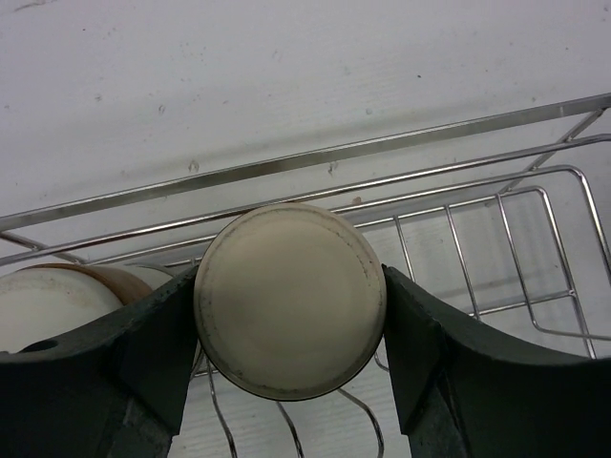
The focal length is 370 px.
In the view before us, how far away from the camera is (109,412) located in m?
0.079

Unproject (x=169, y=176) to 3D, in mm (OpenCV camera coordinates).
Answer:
(-93, -37, 242)

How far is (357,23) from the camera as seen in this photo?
25.1cm

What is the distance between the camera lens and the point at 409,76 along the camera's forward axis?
0.809 ft

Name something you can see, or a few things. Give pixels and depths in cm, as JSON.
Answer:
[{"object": "rack", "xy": [286, 164], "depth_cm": 13.2}]

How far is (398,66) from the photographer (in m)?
0.248

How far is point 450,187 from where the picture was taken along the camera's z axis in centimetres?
23.1

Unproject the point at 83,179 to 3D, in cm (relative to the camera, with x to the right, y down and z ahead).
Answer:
(-14.9, -3.4, 24.2)

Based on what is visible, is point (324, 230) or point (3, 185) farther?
point (3, 185)

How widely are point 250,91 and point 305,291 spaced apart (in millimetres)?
174

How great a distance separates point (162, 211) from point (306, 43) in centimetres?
14.8

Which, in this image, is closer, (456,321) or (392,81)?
(456,321)

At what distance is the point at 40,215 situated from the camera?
5.19 inches

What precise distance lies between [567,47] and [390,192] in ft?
0.516

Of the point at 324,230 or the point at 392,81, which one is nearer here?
the point at 324,230

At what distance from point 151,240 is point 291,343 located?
0.506 feet

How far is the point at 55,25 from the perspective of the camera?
0.253 metres

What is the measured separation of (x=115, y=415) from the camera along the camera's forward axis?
0.081 metres
